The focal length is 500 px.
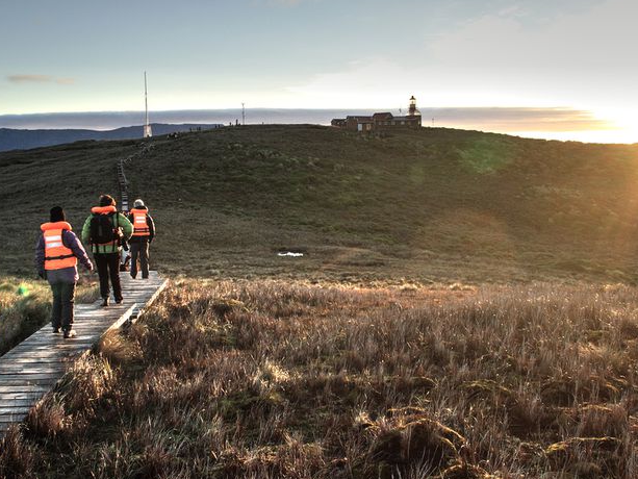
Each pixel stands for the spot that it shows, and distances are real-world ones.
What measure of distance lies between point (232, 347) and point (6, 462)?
4336 millimetres

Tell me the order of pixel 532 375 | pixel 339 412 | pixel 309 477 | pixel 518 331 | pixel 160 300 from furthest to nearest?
pixel 160 300, pixel 518 331, pixel 532 375, pixel 339 412, pixel 309 477

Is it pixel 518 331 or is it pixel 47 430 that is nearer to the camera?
pixel 47 430

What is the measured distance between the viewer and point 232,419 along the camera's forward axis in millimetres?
6186

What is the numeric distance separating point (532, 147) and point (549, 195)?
26226 millimetres

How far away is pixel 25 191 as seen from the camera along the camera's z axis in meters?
42.9

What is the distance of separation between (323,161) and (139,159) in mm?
20317

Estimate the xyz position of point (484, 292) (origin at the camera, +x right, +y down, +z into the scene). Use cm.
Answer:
(495, 155, 1576)

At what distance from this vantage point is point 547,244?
1478 inches

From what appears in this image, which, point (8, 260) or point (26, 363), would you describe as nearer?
point (26, 363)

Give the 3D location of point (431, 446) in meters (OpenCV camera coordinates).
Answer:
(1.15, 2.15, 5.51)

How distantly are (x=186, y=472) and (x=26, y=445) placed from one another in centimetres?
179

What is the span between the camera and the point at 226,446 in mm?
5355

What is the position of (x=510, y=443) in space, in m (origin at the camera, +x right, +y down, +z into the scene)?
(2.03, 2.17, 5.73)

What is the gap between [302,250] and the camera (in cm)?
2883

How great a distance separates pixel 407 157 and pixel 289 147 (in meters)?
15.2

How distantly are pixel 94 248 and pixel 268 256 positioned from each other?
639 inches

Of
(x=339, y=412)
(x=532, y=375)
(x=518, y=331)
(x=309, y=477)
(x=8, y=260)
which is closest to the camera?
(x=309, y=477)

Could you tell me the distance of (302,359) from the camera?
26.7 feet

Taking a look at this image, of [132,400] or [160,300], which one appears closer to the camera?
[132,400]

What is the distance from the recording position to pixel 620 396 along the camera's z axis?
7093 millimetres

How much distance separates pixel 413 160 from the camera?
209 feet

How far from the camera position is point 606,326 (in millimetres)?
10032
